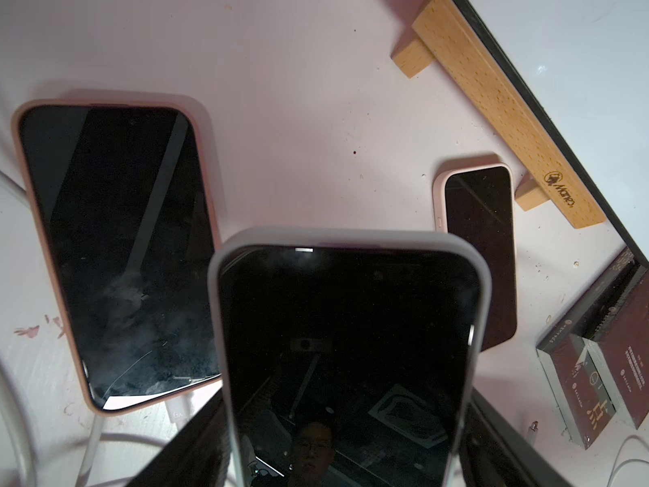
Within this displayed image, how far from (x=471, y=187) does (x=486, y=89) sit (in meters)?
0.075

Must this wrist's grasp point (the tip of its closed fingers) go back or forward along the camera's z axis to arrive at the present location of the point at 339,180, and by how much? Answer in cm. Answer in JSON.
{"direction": "forward", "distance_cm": 9.7}

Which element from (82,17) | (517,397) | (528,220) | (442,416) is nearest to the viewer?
(442,416)

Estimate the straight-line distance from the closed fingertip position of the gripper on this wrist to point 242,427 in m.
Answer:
0.034

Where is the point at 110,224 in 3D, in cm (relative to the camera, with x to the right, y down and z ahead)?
(-10.8, -0.9, 14.7)

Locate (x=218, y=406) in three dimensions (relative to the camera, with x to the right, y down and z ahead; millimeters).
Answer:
(-31, 45, 84)

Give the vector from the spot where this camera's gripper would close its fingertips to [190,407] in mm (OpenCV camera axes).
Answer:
(-92, 48, 87)

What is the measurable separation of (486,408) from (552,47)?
183 millimetres

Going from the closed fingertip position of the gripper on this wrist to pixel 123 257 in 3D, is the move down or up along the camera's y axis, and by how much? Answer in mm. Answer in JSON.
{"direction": "up", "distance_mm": 43}

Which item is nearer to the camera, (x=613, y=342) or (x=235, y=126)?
(x=235, y=126)

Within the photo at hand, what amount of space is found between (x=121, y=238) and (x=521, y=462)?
0.181 meters

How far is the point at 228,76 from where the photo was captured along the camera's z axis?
0.167 metres

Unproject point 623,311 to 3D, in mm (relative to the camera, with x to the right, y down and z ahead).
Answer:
(315, 67, 262)

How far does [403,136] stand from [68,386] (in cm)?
25.5

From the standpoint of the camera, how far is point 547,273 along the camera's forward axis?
264mm

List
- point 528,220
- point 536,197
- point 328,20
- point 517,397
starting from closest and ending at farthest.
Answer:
point 328,20, point 536,197, point 528,220, point 517,397

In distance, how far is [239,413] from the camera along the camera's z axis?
0.264 ft

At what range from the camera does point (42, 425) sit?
16.2 cm

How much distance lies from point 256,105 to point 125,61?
2.67 inches

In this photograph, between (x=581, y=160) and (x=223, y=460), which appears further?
(x=581, y=160)

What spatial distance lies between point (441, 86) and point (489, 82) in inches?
2.40

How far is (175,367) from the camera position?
164 millimetres

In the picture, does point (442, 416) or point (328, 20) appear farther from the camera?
point (328, 20)

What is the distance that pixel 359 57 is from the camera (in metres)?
0.187

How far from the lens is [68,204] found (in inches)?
5.56

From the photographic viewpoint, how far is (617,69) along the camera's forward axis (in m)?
0.139

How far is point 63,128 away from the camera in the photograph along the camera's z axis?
13.8 cm
